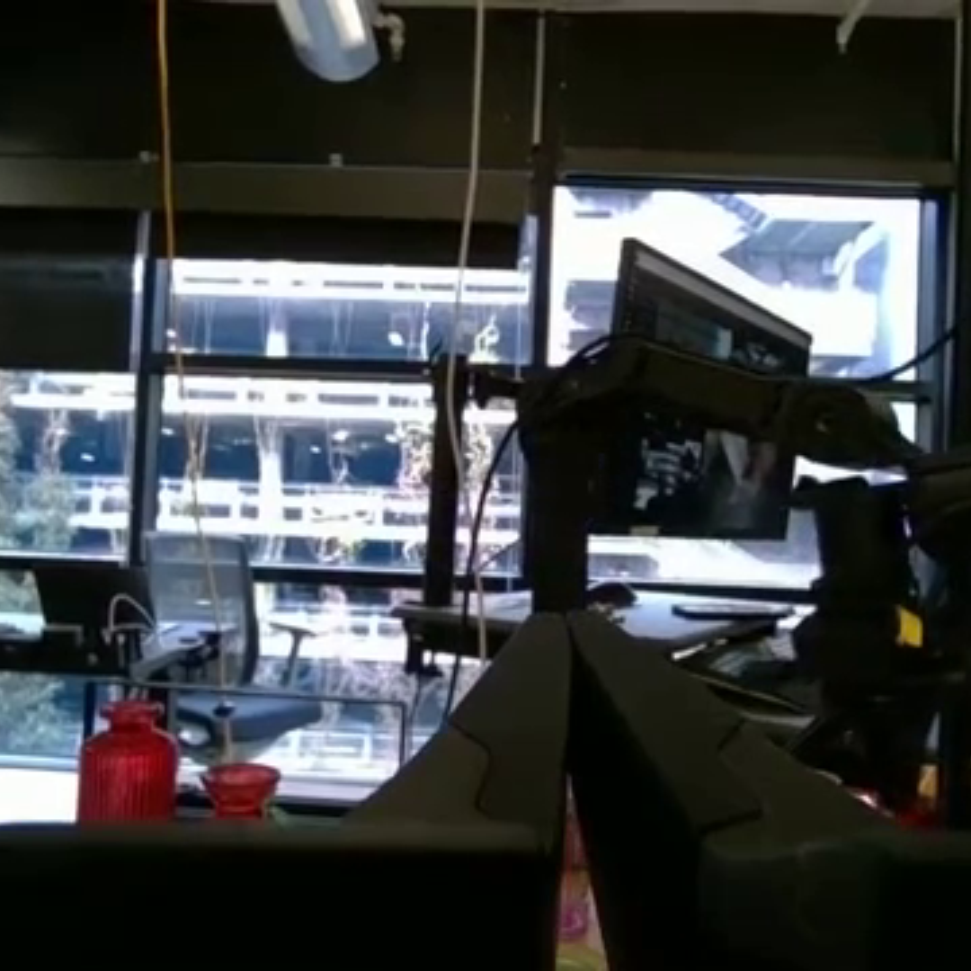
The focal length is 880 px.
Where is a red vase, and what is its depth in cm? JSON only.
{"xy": [130, 756], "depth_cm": 41.5}
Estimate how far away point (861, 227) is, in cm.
335.5
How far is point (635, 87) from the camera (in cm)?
325.4
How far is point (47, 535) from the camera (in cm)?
325.0
